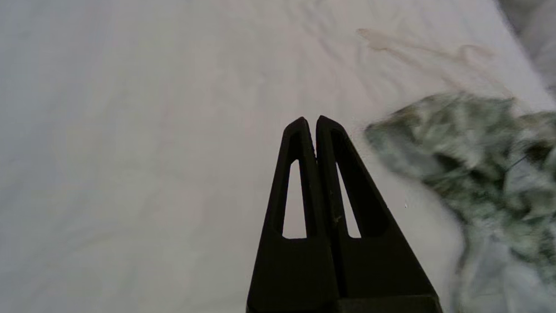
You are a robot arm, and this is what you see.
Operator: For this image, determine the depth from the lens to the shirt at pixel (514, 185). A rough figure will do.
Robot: ~0.51 m
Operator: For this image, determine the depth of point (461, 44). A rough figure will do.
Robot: ~0.76 m
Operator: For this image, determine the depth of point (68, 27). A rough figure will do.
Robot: ~0.51 m
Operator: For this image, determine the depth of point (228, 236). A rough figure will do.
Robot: ~0.41 m
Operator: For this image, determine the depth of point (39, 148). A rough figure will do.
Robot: ~0.40 m
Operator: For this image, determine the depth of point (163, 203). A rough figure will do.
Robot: ~0.41 m
